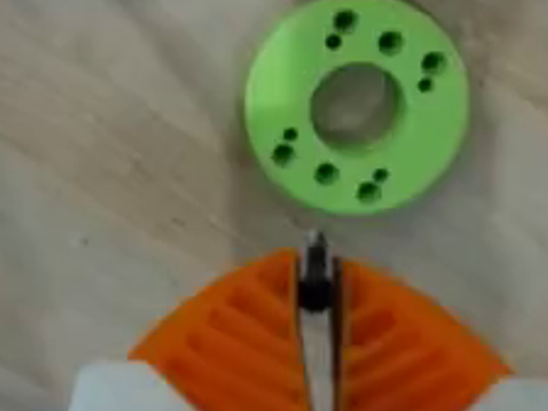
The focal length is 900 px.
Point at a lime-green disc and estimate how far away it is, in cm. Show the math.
Pixel: (348, 28)
Opposite edges: (245, 103), (468, 103)
Apparent size = 468 - 245 = 223 px
Real size: about 8.7 cm
Depth = focal length * real size / apparent size = 900 * 8.7 / 223 = 35.1 cm
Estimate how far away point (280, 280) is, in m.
0.19
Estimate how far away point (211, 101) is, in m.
0.36
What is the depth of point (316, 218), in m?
0.38
